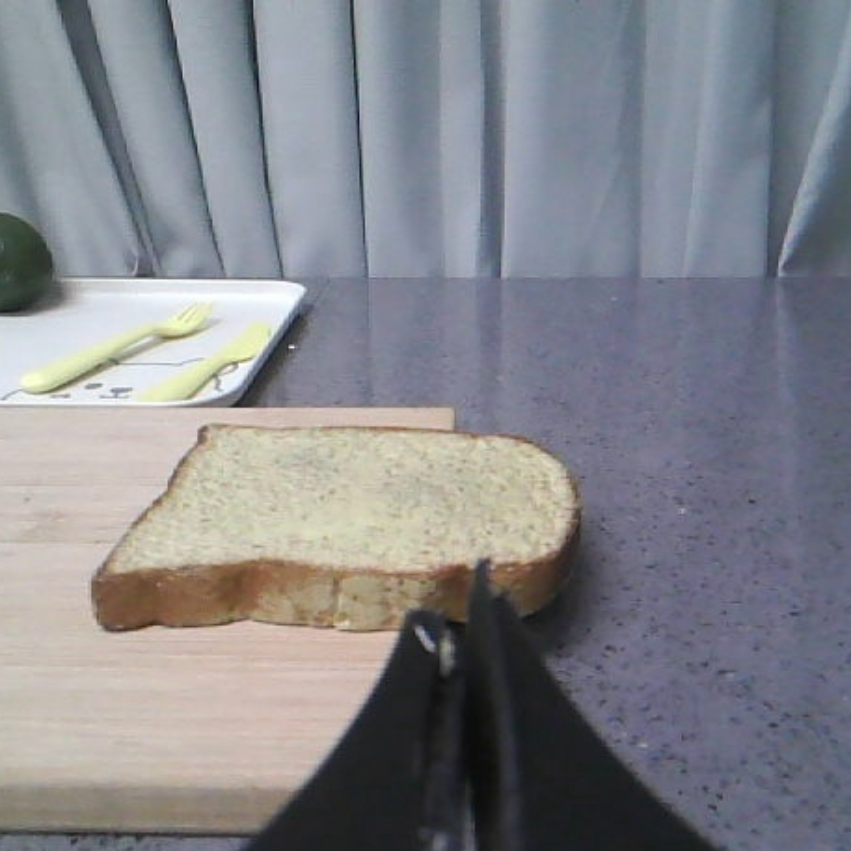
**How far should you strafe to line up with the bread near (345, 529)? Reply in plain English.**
The left/right displacement of the bread near (345, 529) relative to the tool tip is 1.4 inches to the left.

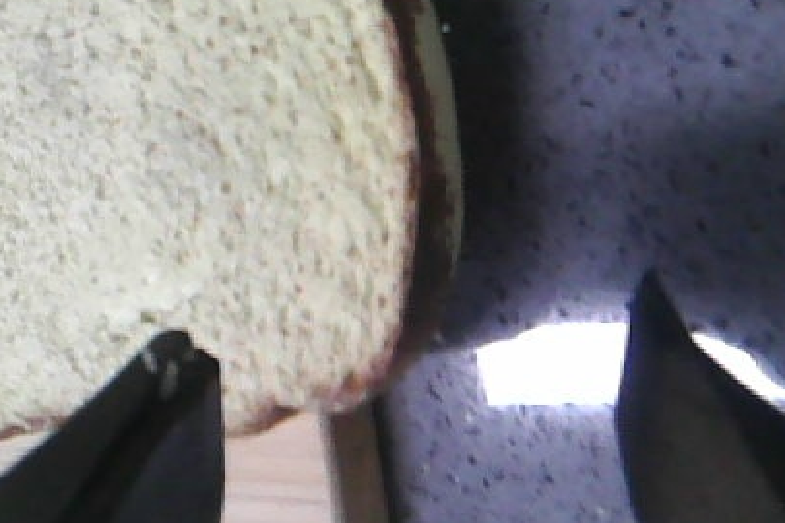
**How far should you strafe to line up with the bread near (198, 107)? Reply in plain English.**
The left/right displacement of the bread near (198, 107) relative to the tool tip is 1.7 inches to the left.

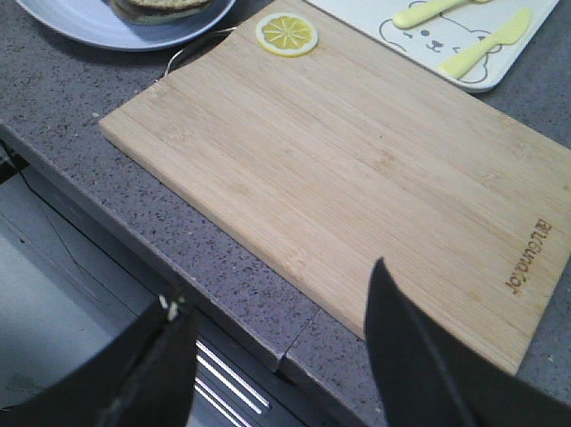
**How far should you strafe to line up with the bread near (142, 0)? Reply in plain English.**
The left/right displacement of the bread near (142, 0) relative to the tool tip is 4.8 inches to the left.

